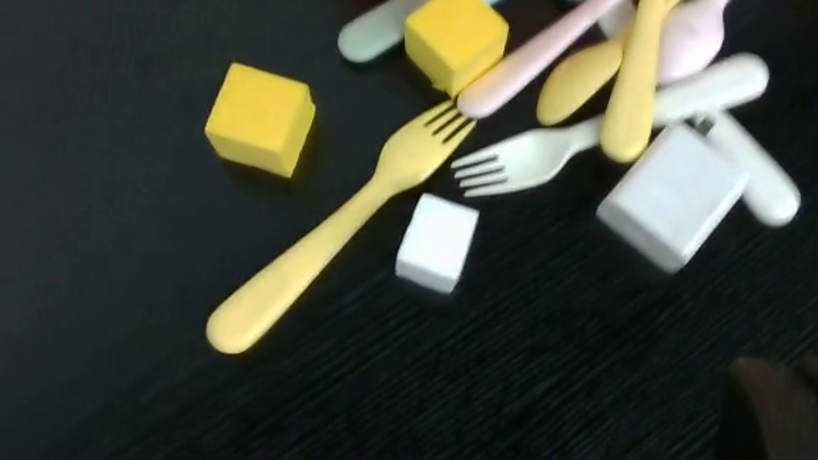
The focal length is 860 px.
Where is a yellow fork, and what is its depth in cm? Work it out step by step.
Position in the image: (335, 230)
Edge pixels: (211, 345), (457, 111)
Apparent size = √((457 - 211)² + (345 - 111)²) = 340 px
Real size ≈ 15.9 cm
Distance = focal length · real size / apparent size = 860 · 15.9 / 340 = 40.2 cm
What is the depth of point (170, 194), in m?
0.407
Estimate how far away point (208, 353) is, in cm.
38.7
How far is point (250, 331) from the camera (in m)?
0.377
